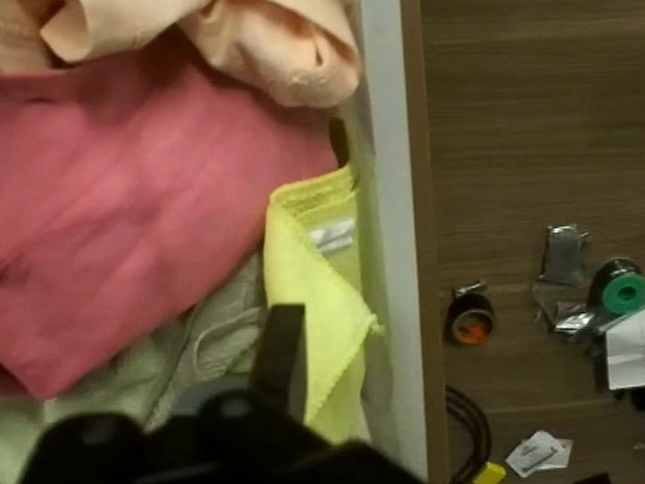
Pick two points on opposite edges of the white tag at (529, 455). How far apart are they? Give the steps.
Real size ≈ 6.4 cm
Opposite edges: (512, 468), (554, 438)
Size in the image = √((554 − 512)² + (468 − 438)²) = 52 px
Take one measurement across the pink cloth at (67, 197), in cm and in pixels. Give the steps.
Real size ≈ 11.5 cm
Opposite edges: (48, 71), (93, 368)
Size in the image = √((93 − 48)² + (368 − 71)²) = 300 px
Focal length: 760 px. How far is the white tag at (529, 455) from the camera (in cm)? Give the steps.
Distance from the camera = focal length × real size ÷ size in the image = 760 × 6.4 ÷ 52 = 93.5 cm
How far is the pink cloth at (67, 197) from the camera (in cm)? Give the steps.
Distance from the camera = focal length × real size ÷ size in the image = 760 × 11.5 ÷ 300 = 29.1 cm
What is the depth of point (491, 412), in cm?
87.4
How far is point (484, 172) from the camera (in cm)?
71.0
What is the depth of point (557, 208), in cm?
73.7
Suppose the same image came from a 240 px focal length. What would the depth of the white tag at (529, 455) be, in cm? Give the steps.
Distance from the camera = focal length × real size ÷ size in the image = 240 × 6.4 ÷ 52 = 29.5 cm
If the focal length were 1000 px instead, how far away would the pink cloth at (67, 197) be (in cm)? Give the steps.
Distance from the camera = focal length × real size ÷ size in the image = 1000 × 11.5 ÷ 300 = 38.3 cm
